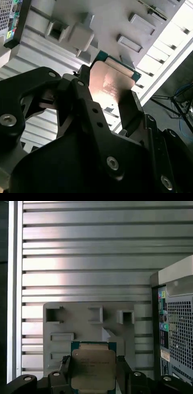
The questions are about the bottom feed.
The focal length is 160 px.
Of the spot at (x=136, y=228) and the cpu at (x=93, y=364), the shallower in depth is the cpu at (x=93, y=364).
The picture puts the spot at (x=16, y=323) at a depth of 37.3 centimetres.
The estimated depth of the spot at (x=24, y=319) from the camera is 37.8 centimetres.
